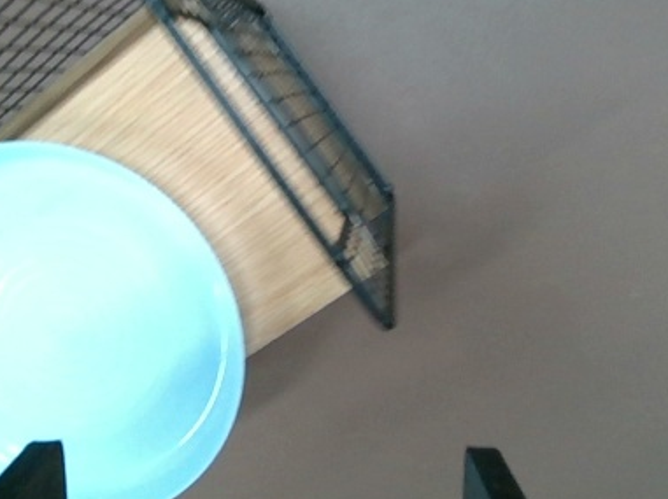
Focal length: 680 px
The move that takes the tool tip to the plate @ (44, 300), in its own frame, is 117 mm left, 1 mm up and 160 mm forward.
